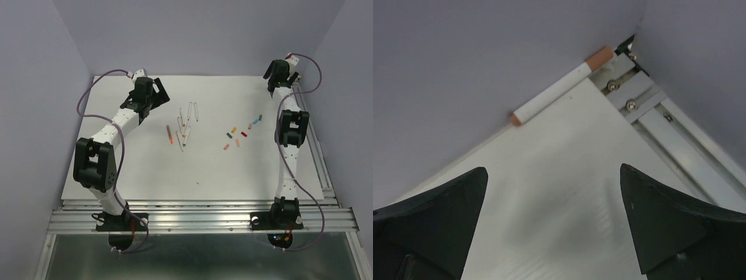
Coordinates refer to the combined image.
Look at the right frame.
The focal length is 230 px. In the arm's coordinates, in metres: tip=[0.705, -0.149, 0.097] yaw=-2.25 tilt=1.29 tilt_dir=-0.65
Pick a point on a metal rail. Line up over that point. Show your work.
Metal rail: at (653, 111)
Going straight down, the gripper lands at: (561, 187)
Gap right in the picture ≈ 0.087 m
Gap up in the picture ≈ 0.070 m
Picture right, in the arm's axes = (cos(yaw), sin(yaw)) = (cos(-2.25), sin(-2.25)) = (-0.628, -0.778)
Picture up, in the arm's axes = (-sin(yaw), cos(yaw)) = (0.778, -0.628)
Move = gap right · picture right + gap up · picture up = 0.087 · (-0.628, -0.778) + 0.070 · (0.778, -0.628) = (0.000, -0.112) m
Goal = tip + move = (0.705, -0.149) + (0.000, -0.112) = (0.705, -0.261) m
Distance to move = √(0.000² + (-0.112)²) = 0.112 m
Lined up to begin with (within 0.02 m)? 0.112 ≥ 0.02, so no
